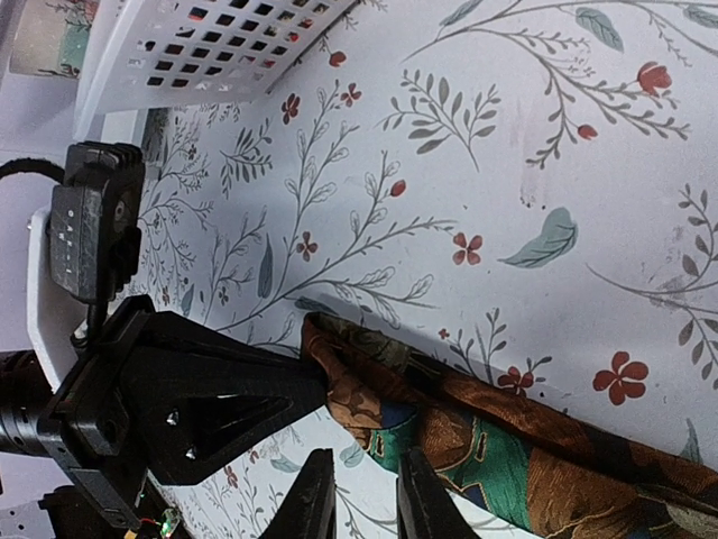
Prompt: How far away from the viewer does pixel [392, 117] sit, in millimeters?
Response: I'd estimate 152 mm.

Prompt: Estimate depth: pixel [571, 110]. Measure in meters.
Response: Roughly 0.105 m from the viewpoint.

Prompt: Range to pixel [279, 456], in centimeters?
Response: 20.0 cm.

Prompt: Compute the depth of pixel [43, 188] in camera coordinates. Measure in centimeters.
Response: 41.5 cm from the camera.

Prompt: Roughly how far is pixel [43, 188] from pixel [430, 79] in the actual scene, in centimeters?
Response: Around 56.2 cm.

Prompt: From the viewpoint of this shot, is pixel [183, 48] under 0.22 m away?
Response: yep

